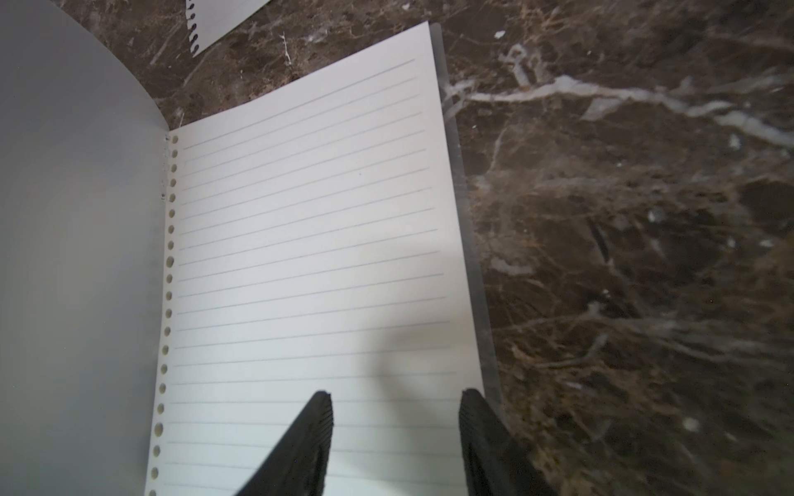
To reach the notebook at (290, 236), does the gripper need to move down or up in the image?
a: up
b: down
=> a
To line up with the notebook, should the gripper slide right or left?
a: left
b: right
=> a
Based on the image, should the gripper go right or left to steer clear of the lined page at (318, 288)?
a: right
b: left
=> a
